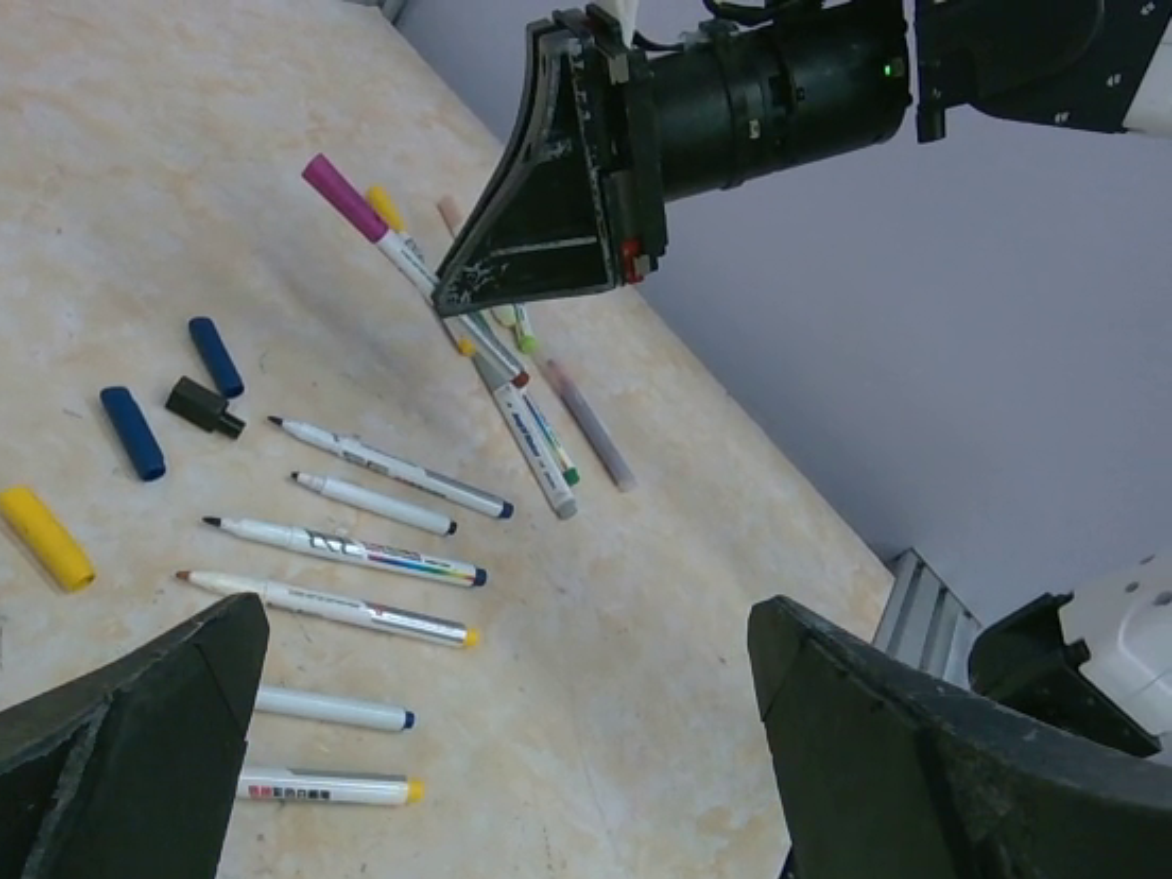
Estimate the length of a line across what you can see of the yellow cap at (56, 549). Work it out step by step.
Physical size ≈ 4.4 cm
Endpoints: (7, 490), (86, 585)
Apparent size = √((86 − 7)² + (585 − 490)²) = 124 px
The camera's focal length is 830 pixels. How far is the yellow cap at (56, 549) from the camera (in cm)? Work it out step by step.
Depth = focal length × physical size ÷ apparent size = 830 × 4.4 ÷ 124 = 29.5 cm
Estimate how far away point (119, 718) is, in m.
0.095
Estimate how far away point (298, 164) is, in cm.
53.8
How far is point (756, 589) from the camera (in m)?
0.560
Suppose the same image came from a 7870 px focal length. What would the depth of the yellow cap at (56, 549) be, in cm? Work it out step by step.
Depth = focal length × physical size ÷ apparent size = 7870 × 4.4 ÷ 124 = 279.3 cm
